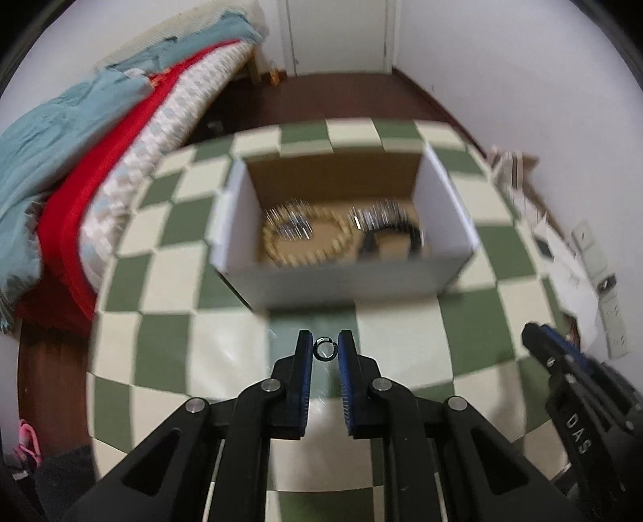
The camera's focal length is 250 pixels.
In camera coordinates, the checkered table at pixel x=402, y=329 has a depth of 192 mm.
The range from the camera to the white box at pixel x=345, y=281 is 167 mm.
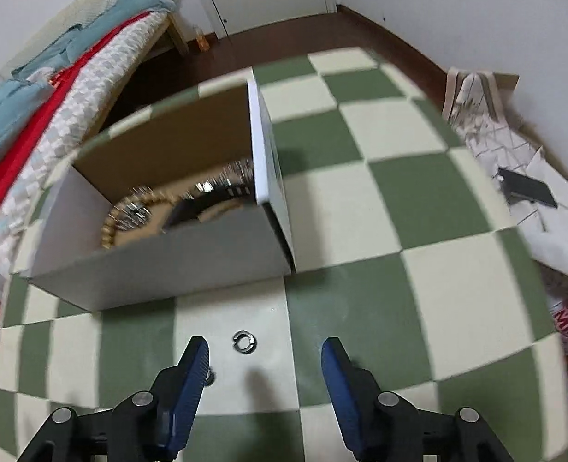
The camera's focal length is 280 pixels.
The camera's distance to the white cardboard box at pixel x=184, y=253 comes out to 135 mm.
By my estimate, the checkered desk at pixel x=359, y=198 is 190 mm from the camera.
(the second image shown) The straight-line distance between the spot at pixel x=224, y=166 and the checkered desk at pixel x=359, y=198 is 114 mm.
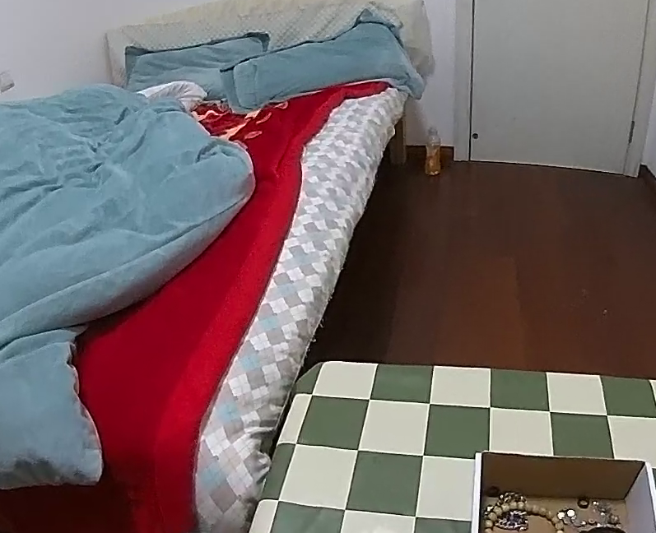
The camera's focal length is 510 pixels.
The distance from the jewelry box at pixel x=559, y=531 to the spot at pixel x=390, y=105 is 1546 mm.
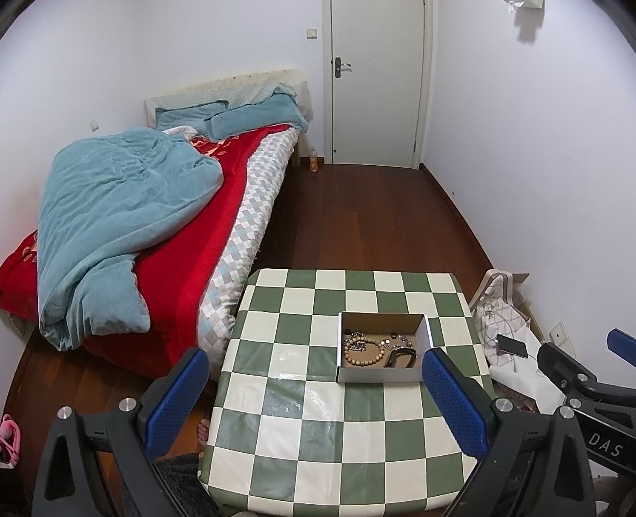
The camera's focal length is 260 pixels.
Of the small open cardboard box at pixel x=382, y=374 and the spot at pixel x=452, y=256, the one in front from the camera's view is the small open cardboard box at pixel x=382, y=374.
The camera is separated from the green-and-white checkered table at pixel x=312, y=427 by 383 mm.
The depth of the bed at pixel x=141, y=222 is 621 mm.
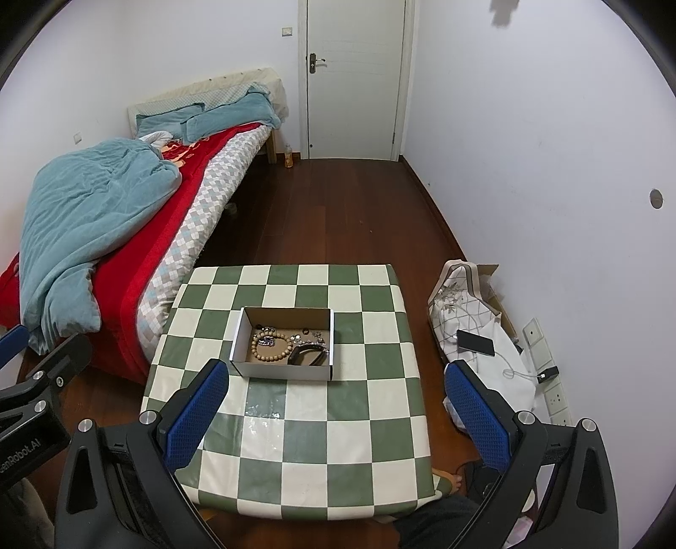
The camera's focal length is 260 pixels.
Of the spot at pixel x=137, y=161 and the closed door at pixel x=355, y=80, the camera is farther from the closed door at pixel x=355, y=80.
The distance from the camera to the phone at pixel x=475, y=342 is 773 mm.
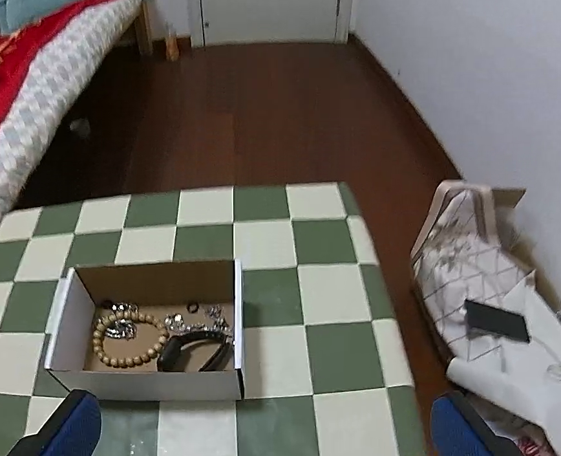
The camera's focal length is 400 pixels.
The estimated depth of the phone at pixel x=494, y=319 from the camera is 683 mm.
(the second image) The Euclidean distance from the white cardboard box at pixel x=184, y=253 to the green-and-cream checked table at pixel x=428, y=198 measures 160 mm.
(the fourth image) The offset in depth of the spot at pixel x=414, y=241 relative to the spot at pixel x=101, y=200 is 859 mm.
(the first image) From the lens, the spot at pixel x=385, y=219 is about 241 mm away.
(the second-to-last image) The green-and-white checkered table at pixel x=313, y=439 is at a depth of 385 mm.
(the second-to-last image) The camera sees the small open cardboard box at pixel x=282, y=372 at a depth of 431 mm.
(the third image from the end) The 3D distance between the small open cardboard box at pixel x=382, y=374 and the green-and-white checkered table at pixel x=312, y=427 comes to 155 mm.
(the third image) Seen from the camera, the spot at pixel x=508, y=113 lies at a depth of 2189 mm.
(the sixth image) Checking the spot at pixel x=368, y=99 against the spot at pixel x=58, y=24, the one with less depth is the spot at pixel x=58, y=24.
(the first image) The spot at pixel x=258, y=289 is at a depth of 170 mm.
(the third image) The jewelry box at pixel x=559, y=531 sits 403 mm from the camera.
